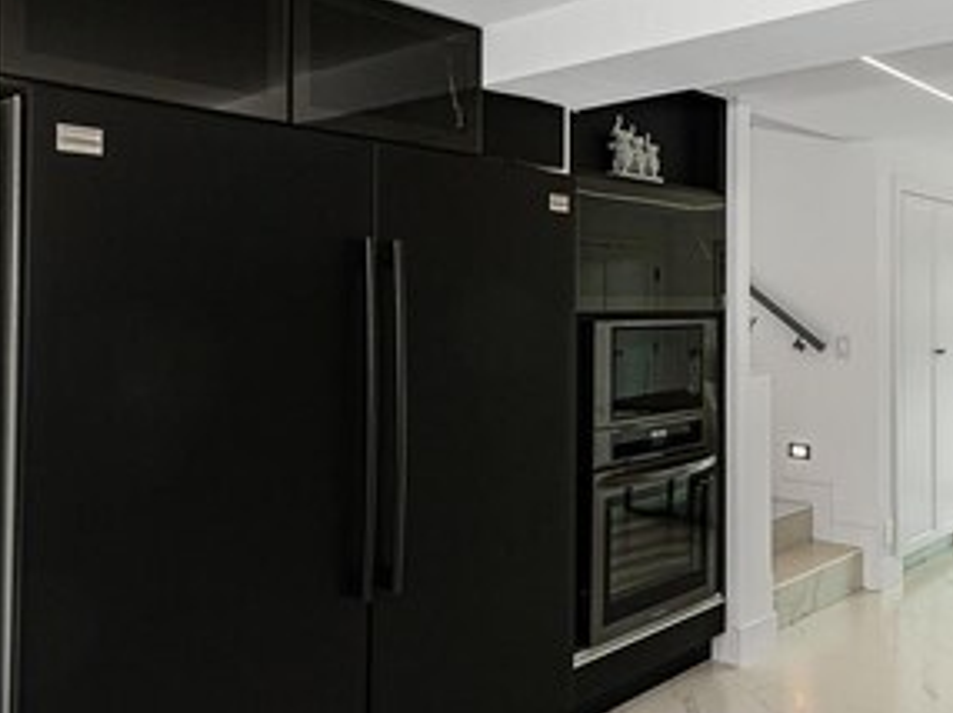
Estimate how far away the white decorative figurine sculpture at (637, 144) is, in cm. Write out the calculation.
Edge pixels: (626, 116), (626, 178)
Physical size ≈ 23.0 cm
Apparent size = 178 - 116 = 62 px
Focal length ≈ 1030 px
Distance = focal length · physical size / apparent size = 1030 · 23.0 / 62 = 382.1 cm
